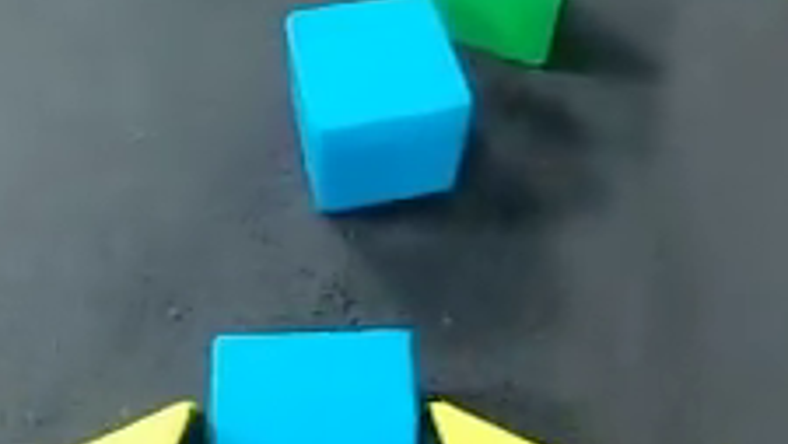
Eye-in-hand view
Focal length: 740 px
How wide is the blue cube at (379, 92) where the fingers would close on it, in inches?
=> About 1.3 inches
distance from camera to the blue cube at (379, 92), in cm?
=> About 13.4 centimetres
